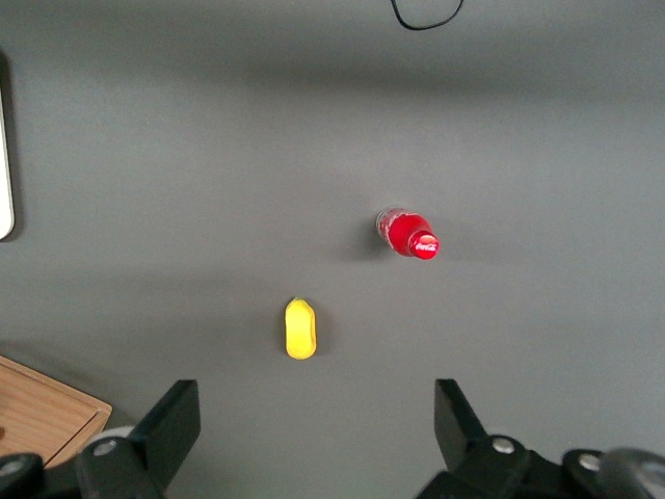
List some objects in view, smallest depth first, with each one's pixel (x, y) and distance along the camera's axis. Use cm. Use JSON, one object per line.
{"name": "red soda bottle", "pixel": [406, 232], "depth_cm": 46.5}
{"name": "yellow soap bar", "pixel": [299, 317], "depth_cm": 56.8}

